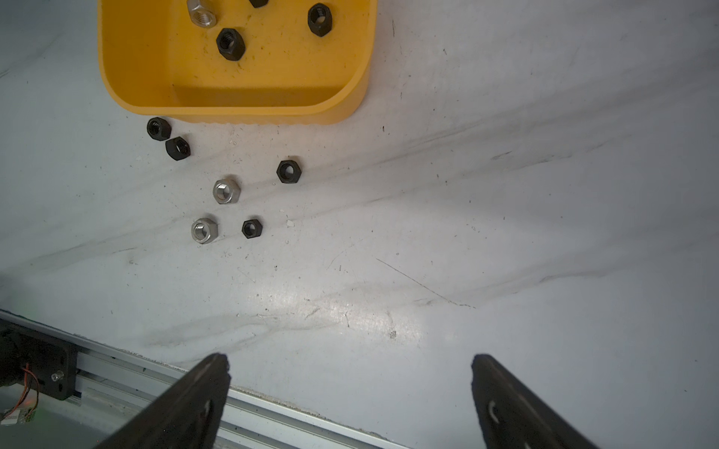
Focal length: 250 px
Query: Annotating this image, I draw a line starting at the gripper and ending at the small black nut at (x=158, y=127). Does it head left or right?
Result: left
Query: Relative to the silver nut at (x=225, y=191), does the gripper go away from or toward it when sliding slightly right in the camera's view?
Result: away from
